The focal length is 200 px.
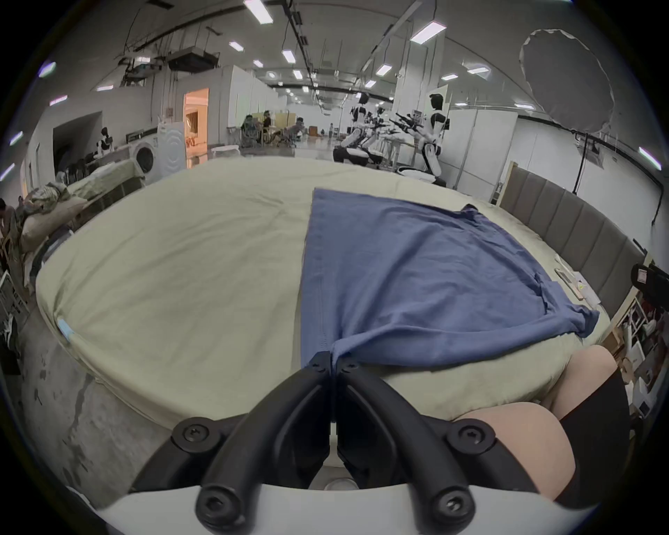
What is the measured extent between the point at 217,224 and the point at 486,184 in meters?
3.43

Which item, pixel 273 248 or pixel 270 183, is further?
pixel 270 183

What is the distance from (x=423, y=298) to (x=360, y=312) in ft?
0.27

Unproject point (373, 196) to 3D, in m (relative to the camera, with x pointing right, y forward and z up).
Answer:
(0.099, 0.477, 0.182)

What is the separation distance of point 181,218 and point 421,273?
422 mm

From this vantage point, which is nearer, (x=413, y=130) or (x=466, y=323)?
(x=466, y=323)

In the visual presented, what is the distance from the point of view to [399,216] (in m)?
0.39

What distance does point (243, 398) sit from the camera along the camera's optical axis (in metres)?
0.11

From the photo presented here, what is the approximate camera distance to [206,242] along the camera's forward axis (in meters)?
0.24

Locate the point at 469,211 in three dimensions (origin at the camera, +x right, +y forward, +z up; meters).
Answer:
(0.415, 0.503, 0.176)

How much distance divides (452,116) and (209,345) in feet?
16.16

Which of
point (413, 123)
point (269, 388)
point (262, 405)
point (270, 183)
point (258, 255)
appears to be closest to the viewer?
point (262, 405)

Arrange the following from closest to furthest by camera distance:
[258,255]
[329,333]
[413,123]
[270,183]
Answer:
1. [329,333]
2. [258,255]
3. [270,183]
4. [413,123]

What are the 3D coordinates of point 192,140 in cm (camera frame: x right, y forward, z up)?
(-530.6, 509.5, 479.5)

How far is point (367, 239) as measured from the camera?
29.6 cm

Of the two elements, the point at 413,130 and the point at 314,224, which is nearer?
the point at 314,224

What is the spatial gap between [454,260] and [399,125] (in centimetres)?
294.9

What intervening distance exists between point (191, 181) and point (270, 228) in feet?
1.59

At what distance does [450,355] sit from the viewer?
138mm

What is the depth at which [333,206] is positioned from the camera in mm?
391

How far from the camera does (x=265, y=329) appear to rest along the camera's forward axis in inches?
6.16

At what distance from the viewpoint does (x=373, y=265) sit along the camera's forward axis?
24.2 centimetres

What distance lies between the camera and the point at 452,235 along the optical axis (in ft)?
1.18
